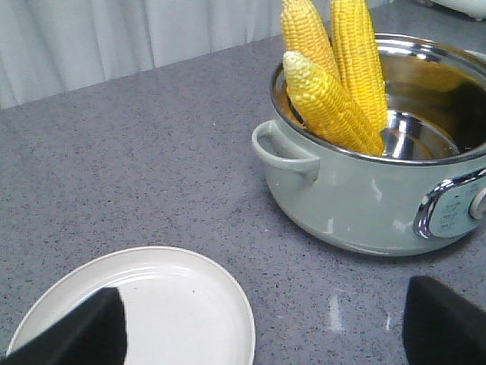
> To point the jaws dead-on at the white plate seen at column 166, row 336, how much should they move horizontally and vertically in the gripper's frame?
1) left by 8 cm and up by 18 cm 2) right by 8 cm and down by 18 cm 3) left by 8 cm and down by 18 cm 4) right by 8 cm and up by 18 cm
3
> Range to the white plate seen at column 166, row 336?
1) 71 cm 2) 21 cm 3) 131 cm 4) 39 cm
4
